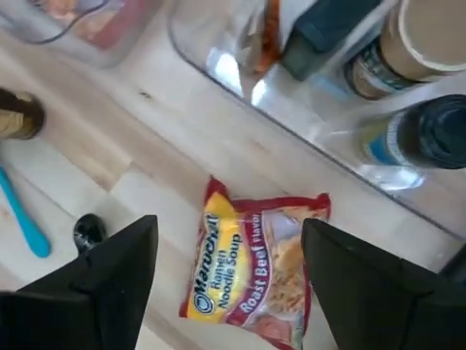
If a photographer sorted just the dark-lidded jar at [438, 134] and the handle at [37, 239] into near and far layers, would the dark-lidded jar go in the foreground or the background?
The foreground.
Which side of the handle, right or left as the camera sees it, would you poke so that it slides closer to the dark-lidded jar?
Left.
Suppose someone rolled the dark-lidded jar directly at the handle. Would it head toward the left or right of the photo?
Left.
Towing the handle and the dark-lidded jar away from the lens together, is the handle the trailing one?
No.
